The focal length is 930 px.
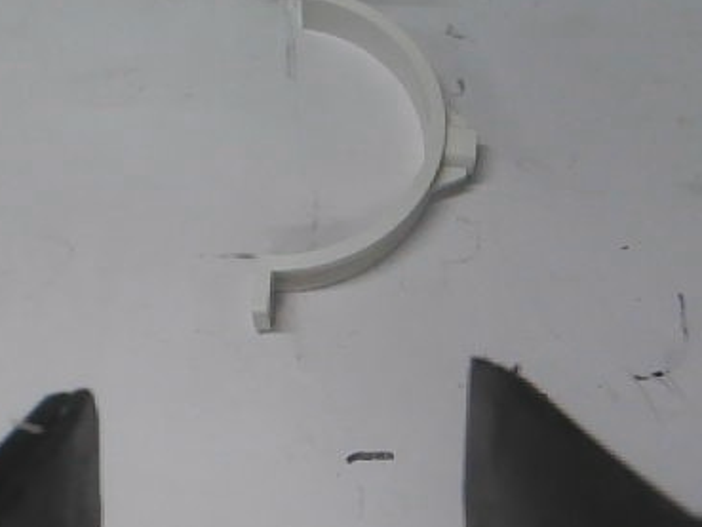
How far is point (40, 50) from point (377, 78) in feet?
0.456

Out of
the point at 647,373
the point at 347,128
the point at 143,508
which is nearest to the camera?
the point at 143,508

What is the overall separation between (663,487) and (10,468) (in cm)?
26.6

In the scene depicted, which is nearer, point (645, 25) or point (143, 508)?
point (143, 508)

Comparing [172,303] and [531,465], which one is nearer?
[531,465]

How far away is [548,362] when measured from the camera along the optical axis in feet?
1.085

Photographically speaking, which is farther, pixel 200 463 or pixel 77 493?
pixel 200 463

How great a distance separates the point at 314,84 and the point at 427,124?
0.165ft

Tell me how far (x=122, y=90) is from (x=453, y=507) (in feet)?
0.657

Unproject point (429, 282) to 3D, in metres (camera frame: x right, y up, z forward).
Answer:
(0.028, -0.007, 0.341)

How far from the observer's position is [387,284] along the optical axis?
0.340 m

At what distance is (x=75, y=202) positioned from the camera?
1.140 feet

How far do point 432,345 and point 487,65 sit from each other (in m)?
0.120

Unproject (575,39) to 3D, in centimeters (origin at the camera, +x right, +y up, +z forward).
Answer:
(9.1, 9.1, 38.4)

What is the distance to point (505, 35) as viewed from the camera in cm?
38.4

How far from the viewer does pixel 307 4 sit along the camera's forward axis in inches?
14.46

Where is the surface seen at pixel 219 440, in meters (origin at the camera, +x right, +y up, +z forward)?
(-0.044, -0.059, 0.316)

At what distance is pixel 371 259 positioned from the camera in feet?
1.120

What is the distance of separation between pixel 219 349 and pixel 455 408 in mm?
83

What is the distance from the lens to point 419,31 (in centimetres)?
38.4

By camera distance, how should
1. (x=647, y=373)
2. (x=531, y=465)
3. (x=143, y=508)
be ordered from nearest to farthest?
1. (x=531, y=465)
2. (x=143, y=508)
3. (x=647, y=373)

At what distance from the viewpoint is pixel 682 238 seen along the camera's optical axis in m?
0.351

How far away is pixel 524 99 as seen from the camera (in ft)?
1.222
